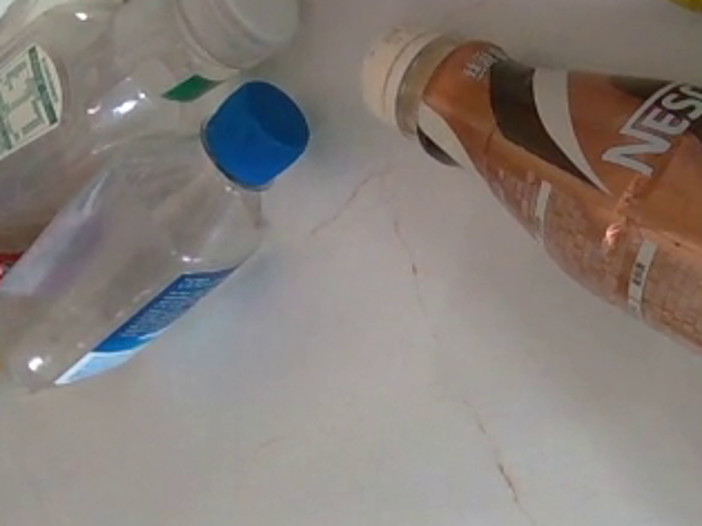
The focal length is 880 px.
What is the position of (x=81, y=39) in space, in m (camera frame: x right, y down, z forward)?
(-0.094, -0.078, 0.302)

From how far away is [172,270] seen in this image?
0.30 m

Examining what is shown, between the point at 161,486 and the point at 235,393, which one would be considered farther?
the point at 161,486

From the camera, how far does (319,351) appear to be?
32.3 centimetres

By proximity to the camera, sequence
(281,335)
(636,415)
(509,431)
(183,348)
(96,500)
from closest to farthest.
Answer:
1. (636,415)
2. (509,431)
3. (281,335)
4. (183,348)
5. (96,500)

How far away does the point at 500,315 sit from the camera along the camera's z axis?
11.03 inches

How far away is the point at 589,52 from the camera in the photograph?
25.4 centimetres

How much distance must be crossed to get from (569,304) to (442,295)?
0.04 meters

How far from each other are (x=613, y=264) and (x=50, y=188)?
217 millimetres

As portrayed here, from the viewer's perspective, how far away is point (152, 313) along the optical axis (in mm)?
315

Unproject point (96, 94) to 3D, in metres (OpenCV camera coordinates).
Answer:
(-0.087, -0.057, 0.297)

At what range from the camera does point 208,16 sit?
27.5 cm

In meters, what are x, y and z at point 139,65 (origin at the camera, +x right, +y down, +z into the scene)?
(-0.071, -0.066, 0.294)

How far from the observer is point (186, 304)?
32.0 centimetres

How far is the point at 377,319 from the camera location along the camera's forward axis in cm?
30.7

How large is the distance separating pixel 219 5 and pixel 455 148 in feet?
0.30

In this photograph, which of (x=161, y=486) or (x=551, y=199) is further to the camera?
(x=161, y=486)

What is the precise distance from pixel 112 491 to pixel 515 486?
8.01 inches

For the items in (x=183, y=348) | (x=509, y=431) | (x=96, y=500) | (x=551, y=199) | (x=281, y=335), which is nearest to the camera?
(x=551, y=199)

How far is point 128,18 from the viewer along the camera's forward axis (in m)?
0.29

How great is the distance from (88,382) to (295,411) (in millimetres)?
121

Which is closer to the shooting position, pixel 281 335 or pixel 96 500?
pixel 281 335

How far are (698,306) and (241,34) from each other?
0.16 meters
